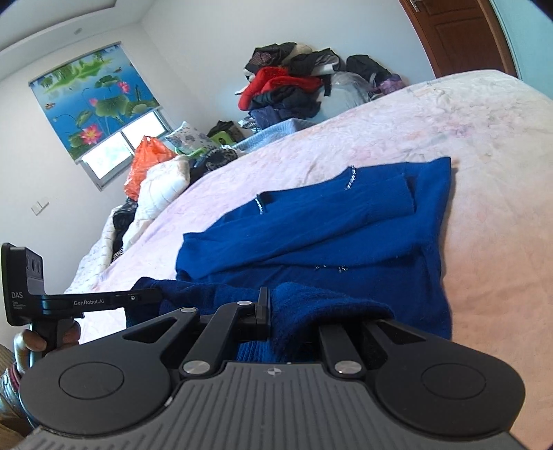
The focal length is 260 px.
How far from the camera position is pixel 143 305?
0.25 m

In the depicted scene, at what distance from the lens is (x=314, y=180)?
1.546ft

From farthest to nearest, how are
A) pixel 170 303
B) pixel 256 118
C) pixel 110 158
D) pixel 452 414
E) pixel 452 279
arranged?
pixel 110 158
pixel 256 118
pixel 170 303
pixel 452 279
pixel 452 414

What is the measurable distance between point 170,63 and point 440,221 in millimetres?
3547

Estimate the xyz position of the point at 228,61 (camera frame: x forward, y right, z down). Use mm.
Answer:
(2368, -480, -1866)

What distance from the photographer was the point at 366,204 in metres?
0.30

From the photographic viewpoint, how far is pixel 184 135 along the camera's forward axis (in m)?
2.46

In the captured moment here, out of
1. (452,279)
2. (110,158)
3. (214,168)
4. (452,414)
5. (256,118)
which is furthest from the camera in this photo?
(110,158)

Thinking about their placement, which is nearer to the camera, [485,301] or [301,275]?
[485,301]

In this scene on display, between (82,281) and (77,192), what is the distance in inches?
54.96

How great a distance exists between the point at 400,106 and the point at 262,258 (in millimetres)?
515

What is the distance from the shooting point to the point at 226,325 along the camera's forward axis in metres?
0.08

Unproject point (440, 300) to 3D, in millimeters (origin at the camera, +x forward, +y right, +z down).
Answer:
(163, 128, 53)

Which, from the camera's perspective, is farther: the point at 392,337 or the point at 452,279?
the point at 452,279

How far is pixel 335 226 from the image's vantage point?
29.9 cm

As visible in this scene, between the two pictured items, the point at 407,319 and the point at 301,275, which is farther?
the point at 301,275

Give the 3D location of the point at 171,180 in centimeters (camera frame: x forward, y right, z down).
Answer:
(105.1, -43.9, -22.1)

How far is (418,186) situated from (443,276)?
131 mm

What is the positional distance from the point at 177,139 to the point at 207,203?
6.712 ft

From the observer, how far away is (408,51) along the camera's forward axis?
5.314 feet

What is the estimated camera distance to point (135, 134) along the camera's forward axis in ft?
7.91

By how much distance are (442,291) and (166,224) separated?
0.83 m

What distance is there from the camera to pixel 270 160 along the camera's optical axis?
0.73 m
